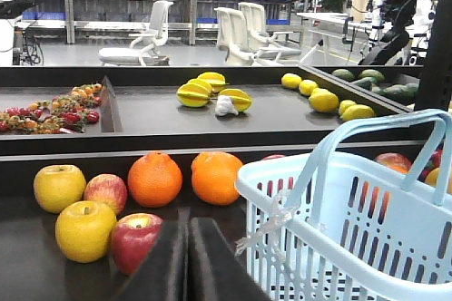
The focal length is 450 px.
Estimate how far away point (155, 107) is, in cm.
134.9
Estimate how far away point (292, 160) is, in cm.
57.8
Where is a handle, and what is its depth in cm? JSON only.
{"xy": [445, 130], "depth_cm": 47.0}
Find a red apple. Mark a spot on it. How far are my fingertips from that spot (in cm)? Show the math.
Where the fingertips would meet: at (189, 249), depth ≈ 12.0 cm
Red apple: at (134, 234), depth ≈ 56.6 cm
Forward = object depth − fingertip depth = 56.6 − 12.0 = 44.6 cm
Right of the fingertips ≈ -6.8 cm
Down from the fingertips ≈ 9.2 cm
Straight-line distance = √(forward² + right² + down²) = √(44.6² + (-6.8)² + 9.2²) = 46.0 cm
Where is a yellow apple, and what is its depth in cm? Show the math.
Pixel: (59, 184)
Edge pixels: (34, 189), (83, 189)
Apparent size = 83 − 34 = 49 px
Real size ≈ 7.7 cm
Distance = focal length × real size / apparent size = 450 × 7.7 / 49 = 70.7 cm
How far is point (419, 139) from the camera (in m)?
0.996
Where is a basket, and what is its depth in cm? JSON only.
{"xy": [352, 267], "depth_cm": 36.2}
